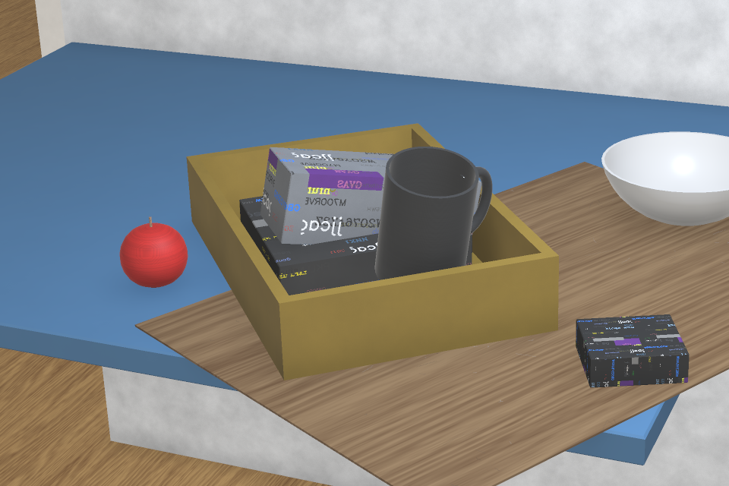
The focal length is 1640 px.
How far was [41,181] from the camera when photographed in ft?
6.22

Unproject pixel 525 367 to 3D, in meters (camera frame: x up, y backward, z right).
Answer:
(-0.109, -1.439, 0.142)

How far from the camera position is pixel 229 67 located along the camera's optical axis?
2265 millimetres

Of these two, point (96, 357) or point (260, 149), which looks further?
point (260, 149)

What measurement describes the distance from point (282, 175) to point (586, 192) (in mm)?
411

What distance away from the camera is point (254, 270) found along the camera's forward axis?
4.867ft

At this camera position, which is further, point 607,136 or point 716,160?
point 607,136

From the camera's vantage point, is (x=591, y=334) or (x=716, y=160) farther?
(x=716, y=160)

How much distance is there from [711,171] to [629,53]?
0.33 meters

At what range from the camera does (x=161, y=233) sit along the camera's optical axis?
1595mm

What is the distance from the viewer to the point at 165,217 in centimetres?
178.3

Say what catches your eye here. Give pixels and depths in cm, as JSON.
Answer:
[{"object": "box", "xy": [631, 351], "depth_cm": 139.8}, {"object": "mug", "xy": [426, 219], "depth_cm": 143.0}]

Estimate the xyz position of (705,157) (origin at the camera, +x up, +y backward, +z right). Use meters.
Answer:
(0.093, -1.789, 0.372)

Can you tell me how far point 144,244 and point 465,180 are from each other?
12.92 inches

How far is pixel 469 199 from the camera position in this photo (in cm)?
143.7

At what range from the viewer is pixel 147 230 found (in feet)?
5.24

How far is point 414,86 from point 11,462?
968mm

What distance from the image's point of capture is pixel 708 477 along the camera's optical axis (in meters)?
2.26
